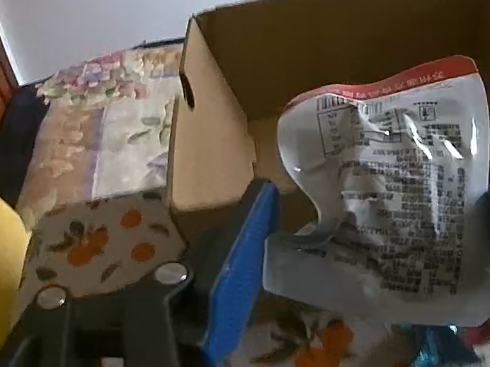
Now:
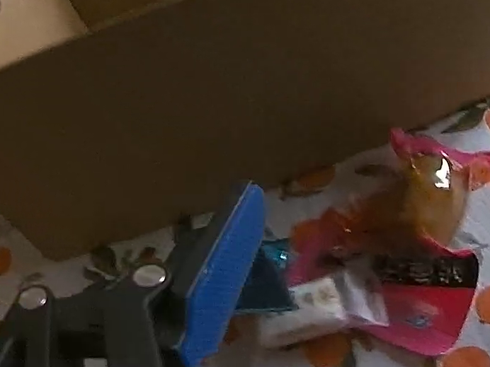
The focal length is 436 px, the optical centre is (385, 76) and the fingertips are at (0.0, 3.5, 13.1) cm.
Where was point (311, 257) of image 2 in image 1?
[478, 327]
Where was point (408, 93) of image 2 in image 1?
out of view
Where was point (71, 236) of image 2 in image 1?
[269, 308]
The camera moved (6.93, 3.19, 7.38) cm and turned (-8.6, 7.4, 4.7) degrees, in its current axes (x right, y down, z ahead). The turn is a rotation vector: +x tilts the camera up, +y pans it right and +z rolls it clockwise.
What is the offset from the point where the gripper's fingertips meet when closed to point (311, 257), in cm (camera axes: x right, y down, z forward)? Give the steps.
In image 1: (478, 327)
Lens distortion: too large to triangulate
Estimated depth ≈ 18.0 cm
Right of the camera ≈ -3.3 cm
Down from the camera ≈ 8.0 cm
From the fingertips = (right, down, depth) - fingertips = (-3.3, 8.0, 18.0) - (0.0, 3.5, 13.1) = (-3.3, 4.5, 4.9) cm
Would the fingertips close on that exact spot? no
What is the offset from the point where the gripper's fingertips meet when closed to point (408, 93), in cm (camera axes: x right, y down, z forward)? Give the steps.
In image 1: out of view, so can't triangulate
Estimated depth ≈ 22.9 cm
Right of the camera = (x - centre x) * depth / focal length = (408 - 385) * 22.9 / 436 = 1.2 cm
Down from the camera = (y - centre y) * depth / focal length = (93 - 76) * 22.9 / 436 = 0.9 cm
From the fingertips = (right, down, depth) - fingertips = (1.2, 0.9, 22.9) - (0.0, 3.5, 13.1) = (1.2, -2.6, 9.8) cm
Would the fingertips close on that exact spot? no
